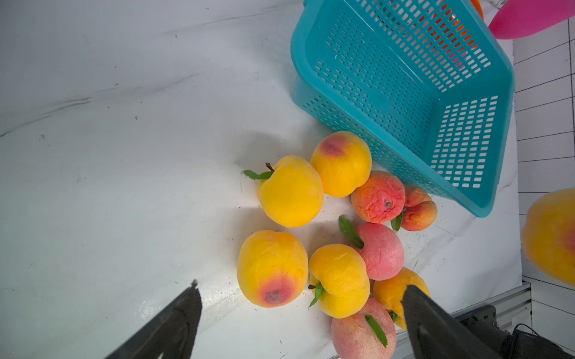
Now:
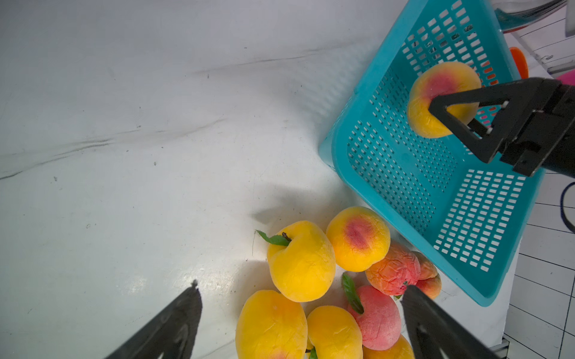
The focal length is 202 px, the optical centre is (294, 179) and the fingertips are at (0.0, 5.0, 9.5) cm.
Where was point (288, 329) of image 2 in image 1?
[285, 250]
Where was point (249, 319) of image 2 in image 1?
[245, 248]
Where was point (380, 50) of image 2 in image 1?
out of view
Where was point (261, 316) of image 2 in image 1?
[257, 243]
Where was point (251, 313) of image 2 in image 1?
[247, 244]
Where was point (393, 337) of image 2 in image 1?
[397, 259]
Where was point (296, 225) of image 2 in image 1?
[280, 160]
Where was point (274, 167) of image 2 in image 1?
[252, 116]
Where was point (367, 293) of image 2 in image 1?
[364, 227]
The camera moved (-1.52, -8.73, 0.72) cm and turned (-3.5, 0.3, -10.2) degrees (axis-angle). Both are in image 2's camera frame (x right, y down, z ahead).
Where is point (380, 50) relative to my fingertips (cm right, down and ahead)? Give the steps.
Same point in image 1: out of view, so can't triangulate
Depth ≈ 17.4 cm
Right of the camera ≈ 7.4 cm
Down from the camera ≈ -10.5 cm
From the fingertips = (right, down, depth) − fingertips = (7.4, -10.5, 17.4) − (0.0, 5.0, 9.5) = (7.4, -15.5, 7.9) cm
Is that point where the fingertips would close? no
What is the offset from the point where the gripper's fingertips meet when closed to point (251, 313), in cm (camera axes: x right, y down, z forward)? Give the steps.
Same point in image 1: (247, 244)
Lens distortion: small
With the camera's turn undone = (247, 244) rotated by (3.5, -0.3, 10.2) degrees = (237, 222)
Shift in y = 222 − 313 = -91 px
Pixels from centre = 222 − 179 = 43 px
Depth = (focal length × move down − pixels from centre × move ahead) ÷ shift = (202 × (-8.73) − 43 × 0.72) ÷ (-91) = (-1763.46 − 30.96) ÷ (-91) = -1794.42 ÷ (-91) = 19.7 cm
Right of the camera ≈ -4.3 cm
Down from the camera ≈ 12.3 cm
From the fingertips = (right, down, depth) − fingertips = (-4.3, 12.3, 19.7) − (0.0, 5.0, 9.5) = (-4.3, 7.3, 10.2) cm
Is that point where the fingertips would close? no
